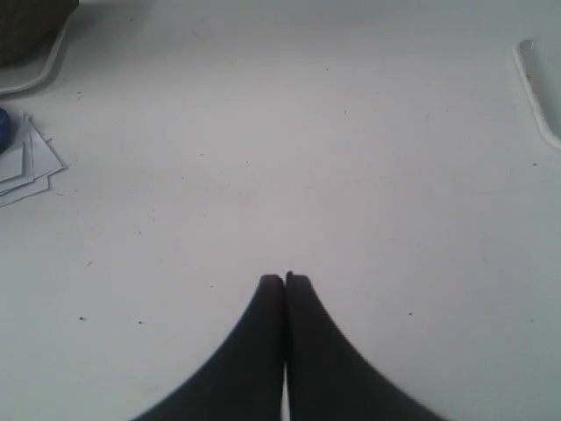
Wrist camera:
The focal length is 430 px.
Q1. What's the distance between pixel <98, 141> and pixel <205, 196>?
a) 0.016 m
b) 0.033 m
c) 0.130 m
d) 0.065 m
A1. c) 0.130 m

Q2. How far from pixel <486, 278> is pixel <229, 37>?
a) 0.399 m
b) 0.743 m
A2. a) 0.399 m

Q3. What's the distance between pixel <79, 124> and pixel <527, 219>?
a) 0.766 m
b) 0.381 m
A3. b) 0.381 m

